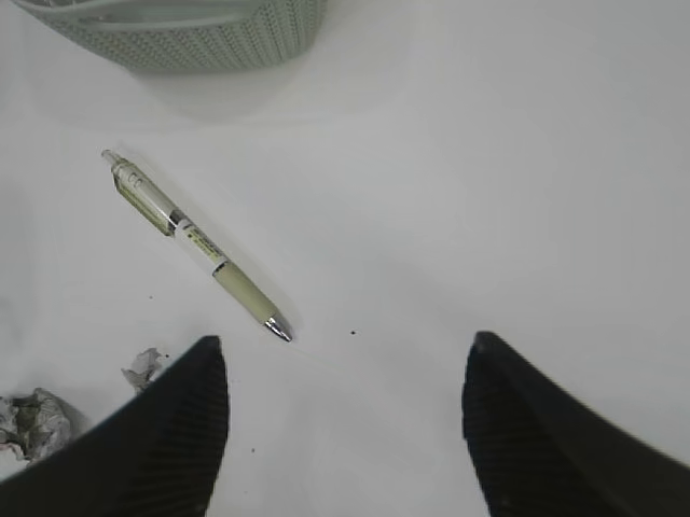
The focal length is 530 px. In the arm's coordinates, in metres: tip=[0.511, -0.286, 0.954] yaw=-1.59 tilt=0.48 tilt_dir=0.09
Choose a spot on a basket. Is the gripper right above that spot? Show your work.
Basket: pixel (142, 35)
Spot straight below the gripper: (353, 301)
Offset right in the image ≈ -0.091 m
Offset up in the image ≈ 0.122 m
Image right, in the arm's axes = (cos(yaw), sin(yaw)) = (cos(-1.59), sin(-1.59)) = (-0.019, -1.000)
Image up, in the arm's axes = (-sin(yaw), cos(yaw)) = (1.000, -0.019)
Move = offset right × image right + offset up × image up = -0.091 × (-0.019, -1.000) + 0.122 × (1.000, -0.019) = (0.124, 0.089) m
Goal = tip + move = (0.511, -0.286) + (0.124, 0.089) = (0.635, -0.197) m
Distance to move = √(0.124² + 0.089²) = 0.153 m
Lined up (within 0.02 m)? 0.153 ≥ 0.02, so no
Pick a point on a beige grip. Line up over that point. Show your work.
Beige grip: pixel (231, 277)
Spot straight below the gripper: (353, 301)
Offset right in the image ≈ -0.064 m
Offset up in the image ≈ 0.014 m
Image right, in the arm's axes = (cos(yaw), sin(yaw)) = (cos(-1.59), sin(-1.59)) = (-0.019, -1.000)
Image up, in the arm's axes = (-sin(yaw), cos(yaw)) = (1.000, -0.019)
Move = offset right × image right + offset up × image up = -0.064 × (-0.019, -1.000) + 0.014 × (1.000, -0.019) = (0.015, 0.064) m
Goal = tip + move = (0.511, -0.286) + (0.015, 0.064) = (0.526, -0.222) m
Distance to move = √(0.015² + 0.064²) = 0.066 m
Lined up to begin with (within 0.02 m)? 0.066 ≥ 0.02, so no
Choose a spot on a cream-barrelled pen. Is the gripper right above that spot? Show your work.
Cream-barrelled pen: pixel (137, 189)
Spot straight below the gripper: (353, 301)
Offset right in the image ≈ -0.117 m
Offset up in the image ≈ 0.062 m
Image right, in the arm's axes = (cos(yaw), sin(yaw)) = (cos(-1.59), sin(-1.59)) = (-0.019, -1.000)
Image up, in the arm's axes = (-sin(yaw), cos(yaw)) = (1.000, -0.019)
Move = offset right × image right + offset up × image up = -0.117 × (-0.019, -1.000) + 0.062 × (1.000, -0.019) = (0.064, 0.116) m
Goal = tip + move = (0.511, -0.286) + (0.064, 0.116) = (0.575, -0.170) m
Distance to move = √(0.064² + 0.116²) = 0.132 m
Lined up (within 0.02 m)? 0.132 ≥ 0.02, so no
